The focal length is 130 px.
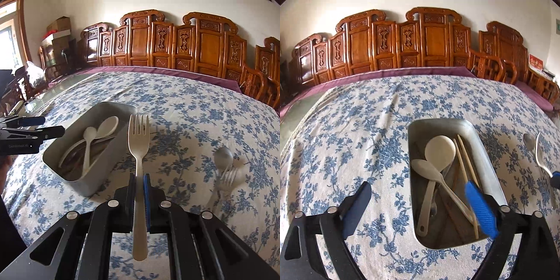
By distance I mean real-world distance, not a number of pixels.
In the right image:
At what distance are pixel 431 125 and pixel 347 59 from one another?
1272mm

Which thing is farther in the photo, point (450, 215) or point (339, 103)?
point (339, 103)

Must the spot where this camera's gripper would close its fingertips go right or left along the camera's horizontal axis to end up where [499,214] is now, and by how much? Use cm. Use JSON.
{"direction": "right", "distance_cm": 5.0}

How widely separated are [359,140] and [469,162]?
240mm

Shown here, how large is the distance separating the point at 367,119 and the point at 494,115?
372mm

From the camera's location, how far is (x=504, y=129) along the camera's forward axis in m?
0.313

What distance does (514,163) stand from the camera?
236 mm

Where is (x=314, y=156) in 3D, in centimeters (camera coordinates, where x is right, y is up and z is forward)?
(-25.9, -3.6, 24.6)

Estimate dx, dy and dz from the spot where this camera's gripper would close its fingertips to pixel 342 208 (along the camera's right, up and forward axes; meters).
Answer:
(-0.047, 0.000, -0.066)

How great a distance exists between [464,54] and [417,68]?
488 mm

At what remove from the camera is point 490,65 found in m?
0.741

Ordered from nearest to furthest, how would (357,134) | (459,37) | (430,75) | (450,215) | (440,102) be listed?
1. (450,215)
2. (357,134)
3. (440,102)
4. (430,75)
5. (459,37)

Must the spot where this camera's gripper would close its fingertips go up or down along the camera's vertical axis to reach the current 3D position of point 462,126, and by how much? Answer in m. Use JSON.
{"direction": "up", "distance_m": 0.068}

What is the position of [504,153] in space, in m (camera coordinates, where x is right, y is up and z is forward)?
(0.194, -0.027, 0.256)

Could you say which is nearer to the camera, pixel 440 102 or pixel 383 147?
pixel 383 147

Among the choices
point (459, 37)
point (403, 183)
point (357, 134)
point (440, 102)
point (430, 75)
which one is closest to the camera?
point (403, 183)

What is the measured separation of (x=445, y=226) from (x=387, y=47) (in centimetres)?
130.6

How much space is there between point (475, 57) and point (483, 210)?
1230mm

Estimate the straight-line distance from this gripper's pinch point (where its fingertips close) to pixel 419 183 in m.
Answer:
0.088

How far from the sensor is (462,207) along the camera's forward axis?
16.8 cm

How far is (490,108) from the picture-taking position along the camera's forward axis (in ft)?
1.263

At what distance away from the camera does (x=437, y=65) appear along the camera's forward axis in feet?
3.591

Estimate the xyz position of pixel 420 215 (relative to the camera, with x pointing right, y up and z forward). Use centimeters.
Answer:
(0.0, -10.2, 16.0)

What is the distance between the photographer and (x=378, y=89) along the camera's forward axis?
47.5 centimetres

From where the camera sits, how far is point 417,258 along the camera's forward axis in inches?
4.97

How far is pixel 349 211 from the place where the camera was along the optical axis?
6.4 centimetres

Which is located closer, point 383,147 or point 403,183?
point 403,183
